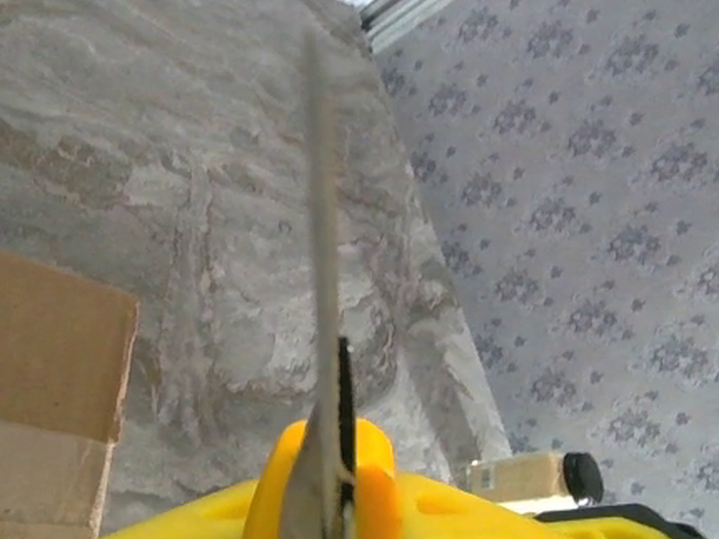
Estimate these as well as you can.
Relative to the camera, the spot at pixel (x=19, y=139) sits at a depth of 36.2 centimetres.
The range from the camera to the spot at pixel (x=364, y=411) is 51.6 centimetres.
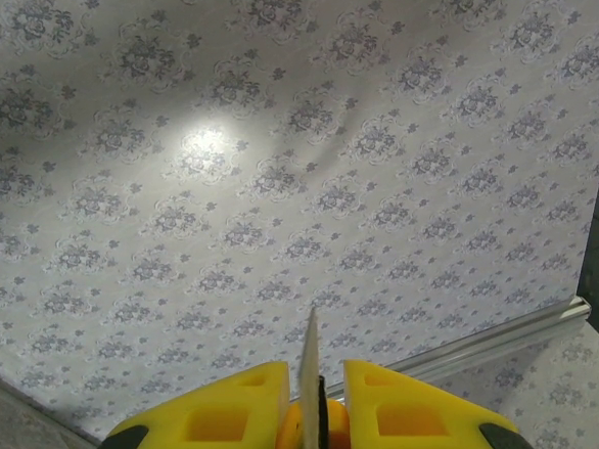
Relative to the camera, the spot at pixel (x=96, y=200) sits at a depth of 45.6 centimetres.
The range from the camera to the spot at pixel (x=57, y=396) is 63.9 centimetres.
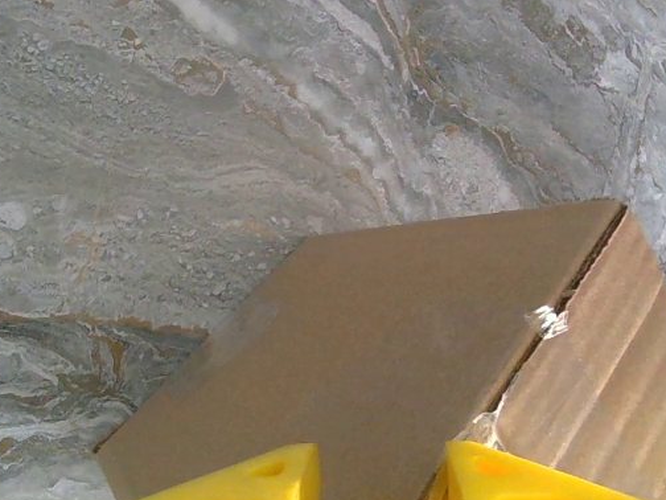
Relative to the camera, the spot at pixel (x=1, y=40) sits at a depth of 19.8 centimetres.
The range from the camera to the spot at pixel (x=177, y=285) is 22.6 centimetres.
